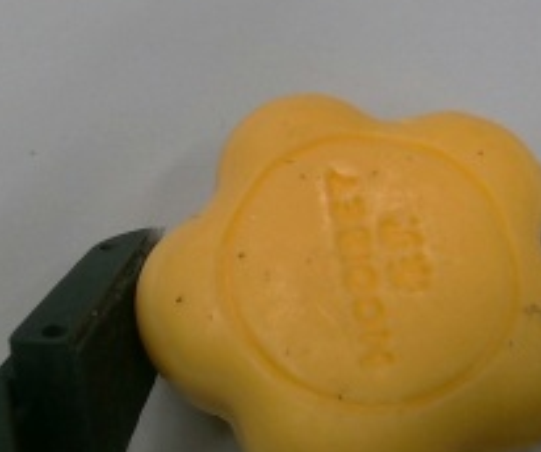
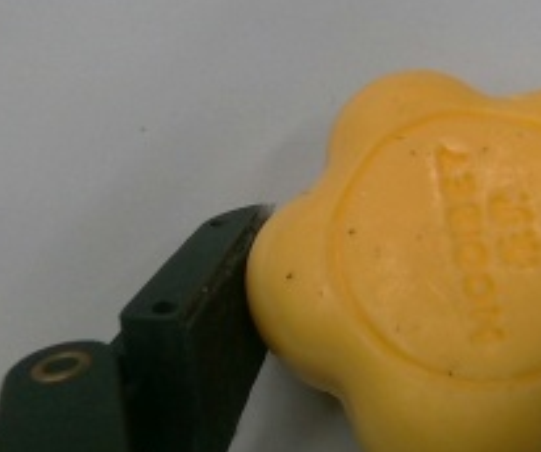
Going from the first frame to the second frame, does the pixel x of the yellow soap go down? no
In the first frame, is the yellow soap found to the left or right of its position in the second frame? left
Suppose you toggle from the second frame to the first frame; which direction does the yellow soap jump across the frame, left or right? left
